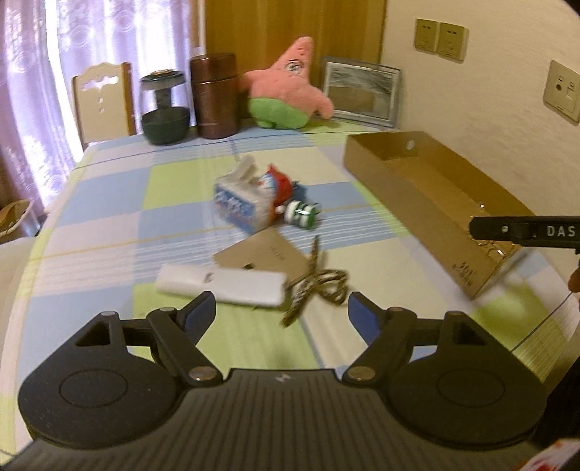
The surface at <178, 55> vs the surface at <367, 237>: is the first one farther from the camera?
yes

In this image, which is closer: the surface at <169, 438> or the surface at <339, 279>?
surface at <169, 438>

If you stretched a string from the surface at <339, 279> straight to the surface at <392, 138>, how long would it be? (in cm)
35.5

The surface at <392, 138> vs the surface at <352, 66>: is the first one farther from the camera?
no

What's the camera's distance to the surface at <209, 246>? (in cm)
33.5

